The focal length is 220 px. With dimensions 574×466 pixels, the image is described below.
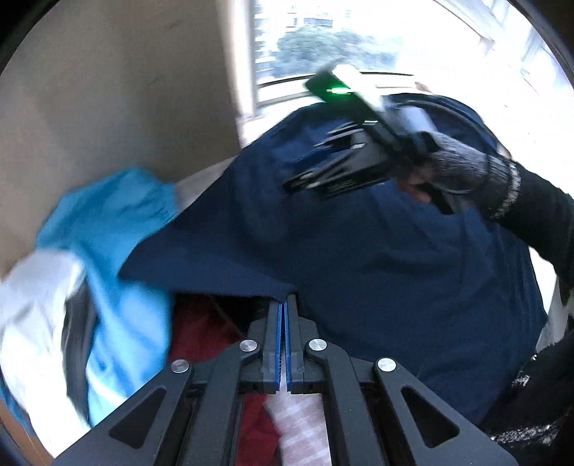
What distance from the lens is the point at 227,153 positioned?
0.278m

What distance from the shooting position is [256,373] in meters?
0.065

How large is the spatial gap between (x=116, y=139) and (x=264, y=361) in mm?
261

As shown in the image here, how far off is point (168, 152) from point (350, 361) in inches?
10.96

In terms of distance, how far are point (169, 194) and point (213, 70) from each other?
155 mm

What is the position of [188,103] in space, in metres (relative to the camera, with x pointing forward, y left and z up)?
(0.189, 0.106, 0.152)

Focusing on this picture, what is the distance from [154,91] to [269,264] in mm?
214

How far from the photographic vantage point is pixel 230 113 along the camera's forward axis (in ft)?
0.747

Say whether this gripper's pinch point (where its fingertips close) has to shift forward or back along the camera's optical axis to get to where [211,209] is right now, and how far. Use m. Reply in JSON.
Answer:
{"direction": "forward", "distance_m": 0.090}

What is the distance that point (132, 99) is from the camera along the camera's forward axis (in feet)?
0.481

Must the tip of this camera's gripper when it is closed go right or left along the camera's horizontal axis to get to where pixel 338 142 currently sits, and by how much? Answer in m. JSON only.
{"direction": "right", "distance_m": 0.056}

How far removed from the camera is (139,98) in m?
0.150

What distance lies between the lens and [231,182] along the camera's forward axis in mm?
233

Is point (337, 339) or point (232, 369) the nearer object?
point (232, 369)

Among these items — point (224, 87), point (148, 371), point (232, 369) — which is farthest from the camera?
point (224, 87)

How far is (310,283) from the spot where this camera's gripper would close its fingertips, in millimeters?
60

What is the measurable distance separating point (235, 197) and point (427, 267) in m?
0.211

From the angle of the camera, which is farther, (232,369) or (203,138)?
(203,138)

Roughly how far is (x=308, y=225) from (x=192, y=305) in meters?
0.129

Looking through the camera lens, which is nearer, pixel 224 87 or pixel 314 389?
pixel 314 389

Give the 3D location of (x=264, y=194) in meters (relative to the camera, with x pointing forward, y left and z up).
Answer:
(0.225, 0.021, 0.049)

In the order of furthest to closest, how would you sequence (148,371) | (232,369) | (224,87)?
1. (224,87)
2. (148,371)
3. (232,369)

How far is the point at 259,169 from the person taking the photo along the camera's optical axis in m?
0.242

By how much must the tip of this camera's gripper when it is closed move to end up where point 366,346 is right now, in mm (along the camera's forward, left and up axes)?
(28, -68, -52)

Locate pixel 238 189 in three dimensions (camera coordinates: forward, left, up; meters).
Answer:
(0.228, 0.050, 0.056)

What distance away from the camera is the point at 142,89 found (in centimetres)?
14.5

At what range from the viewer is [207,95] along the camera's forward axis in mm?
192
